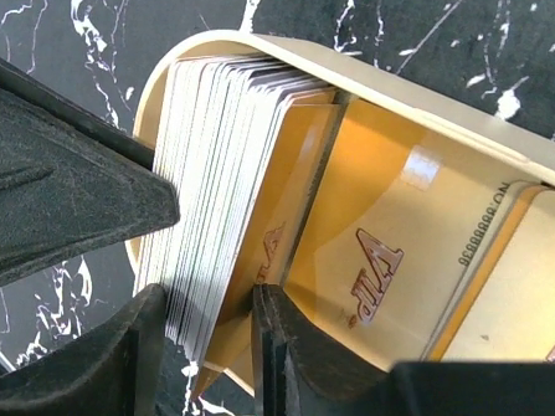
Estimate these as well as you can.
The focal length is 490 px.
The surface at [25, 175] sits 4.4 inches from the camera.
The surface at [45, 116] is at a depth of 4.4 inches.
A string stretched from the surface at [25, 175] to the surface at [486, 255] would measure 4.7 inches.
